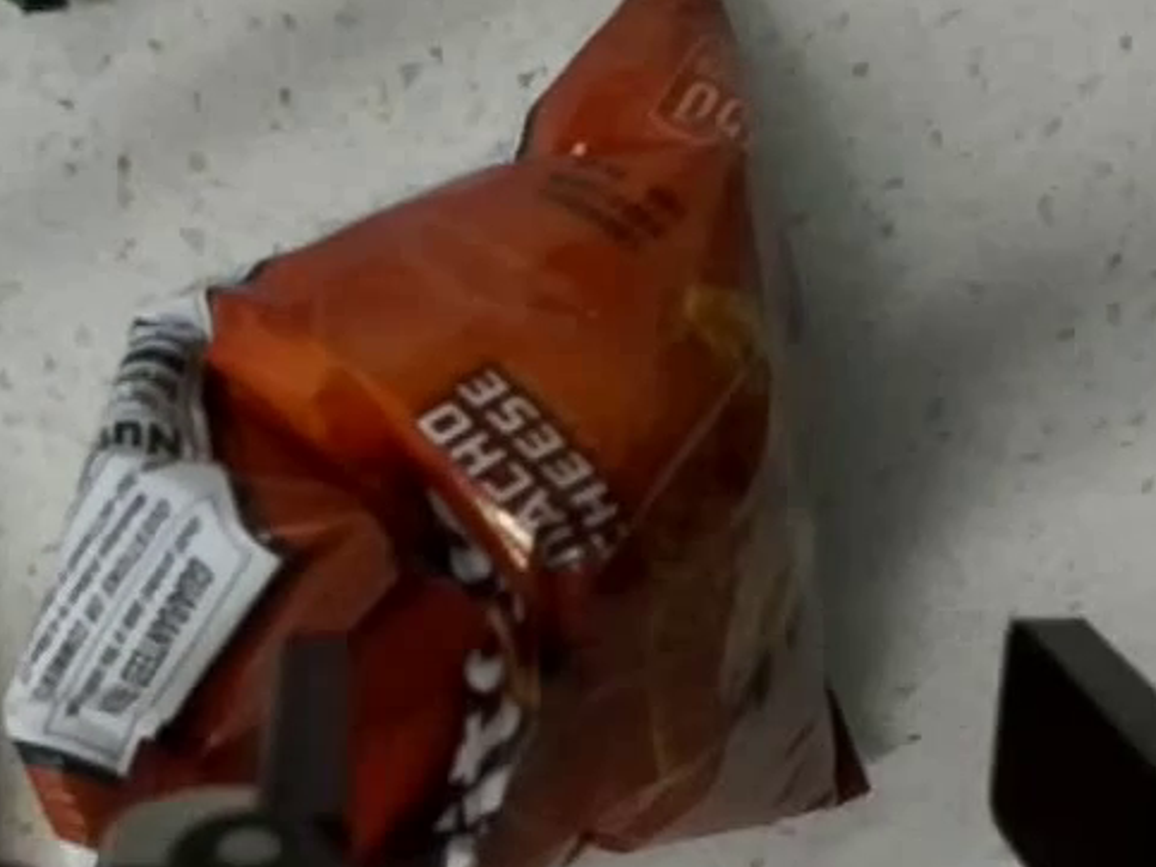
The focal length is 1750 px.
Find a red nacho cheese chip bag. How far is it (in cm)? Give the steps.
Position in the image: (436, 453)
Edges: (67, 527), (774, 378)
Size in the image = √((774 − 67)² + (527 − 378)²) = 723 px
Actual size ≈ 8.4 cm
Depth = focal length × actual size / size in the image = 1750 × 8.4 / 723 = 20.3 cm
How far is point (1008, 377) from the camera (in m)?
0.271
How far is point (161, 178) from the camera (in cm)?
23.8
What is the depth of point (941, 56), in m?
0.250
